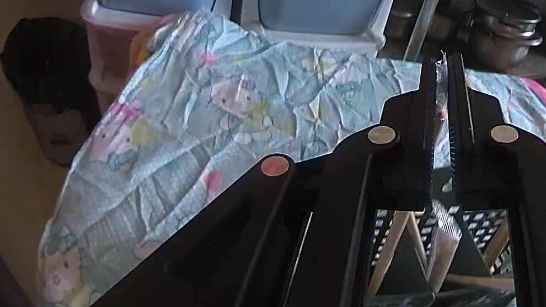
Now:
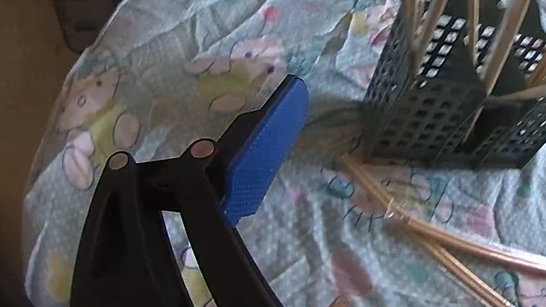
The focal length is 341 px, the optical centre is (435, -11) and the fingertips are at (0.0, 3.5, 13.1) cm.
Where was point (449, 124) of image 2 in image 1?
[407, 306]
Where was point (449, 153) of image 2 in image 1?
out of view
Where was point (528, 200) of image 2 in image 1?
out of view
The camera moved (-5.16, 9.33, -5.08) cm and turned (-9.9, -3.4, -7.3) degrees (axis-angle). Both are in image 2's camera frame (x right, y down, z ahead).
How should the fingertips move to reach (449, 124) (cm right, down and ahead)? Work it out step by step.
Same point in image 1: (407, 306)
Lens distortion: too large to triangulate
Depth by eye ≈ 25.2 cm
Right of the camera ≈ 1.1 cm
Down from the camera ≈ 10.6 cm
Offset = (right, down, depth) - fingertips = (1.1, 10.6, 25.2) - (0.0, 3.5, 13.1) = (1.1, 7.1, 12.1) cm
Would the fingertips close on that exact spot? no
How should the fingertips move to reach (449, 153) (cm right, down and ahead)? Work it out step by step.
Same point in image 1: out of view, so can't triangulate
Depth by eye ≈ 27.8 cm
Right of the camera ≈ 1.3 cm
Down from the camera ≈ 14.6 cm
Offset = (right, down, depth) - fingertips = (1.3, 14.6, 27.8) - (0.0, 3.5, 13.1) = (1.3, 11.1, 14.7) cm
Would the fingertips close on that exact spot? no
